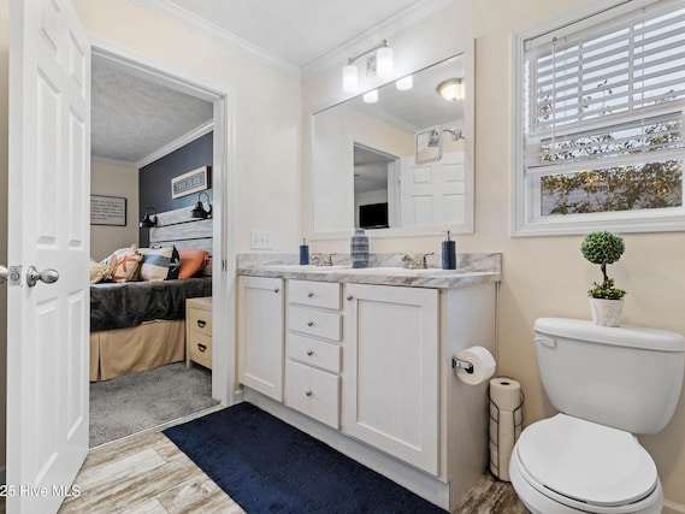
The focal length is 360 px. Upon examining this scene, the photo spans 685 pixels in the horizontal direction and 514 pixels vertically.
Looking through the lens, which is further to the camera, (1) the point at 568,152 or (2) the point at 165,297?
(2) the point at 165,297

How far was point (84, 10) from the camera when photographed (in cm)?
171

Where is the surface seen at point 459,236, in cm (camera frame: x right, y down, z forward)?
(59, -10, 177)

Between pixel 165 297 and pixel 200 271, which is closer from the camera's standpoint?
pixel 165 297

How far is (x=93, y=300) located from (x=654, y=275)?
324 centimetres

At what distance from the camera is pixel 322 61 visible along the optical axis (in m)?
2.43

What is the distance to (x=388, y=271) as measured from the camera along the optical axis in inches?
69.1

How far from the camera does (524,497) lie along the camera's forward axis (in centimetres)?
94

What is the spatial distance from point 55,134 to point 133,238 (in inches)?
181

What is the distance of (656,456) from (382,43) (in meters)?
2.33

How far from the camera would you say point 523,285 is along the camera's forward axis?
61.5 inches

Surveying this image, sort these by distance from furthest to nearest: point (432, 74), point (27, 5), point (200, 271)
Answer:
point (200, 271) → point (432, 74) → point (27, 5)

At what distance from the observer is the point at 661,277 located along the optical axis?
1.25 meters

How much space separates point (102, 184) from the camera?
5124 millimetres

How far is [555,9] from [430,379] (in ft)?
5.33

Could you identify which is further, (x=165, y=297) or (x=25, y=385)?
(x=165, y=297)

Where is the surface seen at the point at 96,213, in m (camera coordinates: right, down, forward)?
(-3.37, -0.60, 5.06)

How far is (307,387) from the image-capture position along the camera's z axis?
178cm

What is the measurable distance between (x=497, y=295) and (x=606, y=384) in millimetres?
550

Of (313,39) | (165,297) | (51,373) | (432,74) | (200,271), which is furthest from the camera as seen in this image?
(200,271)

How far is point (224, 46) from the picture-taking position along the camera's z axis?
221cm

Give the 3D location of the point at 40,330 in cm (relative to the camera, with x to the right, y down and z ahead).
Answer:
(-94, 23, 116)

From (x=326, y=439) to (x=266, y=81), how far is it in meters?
2.23
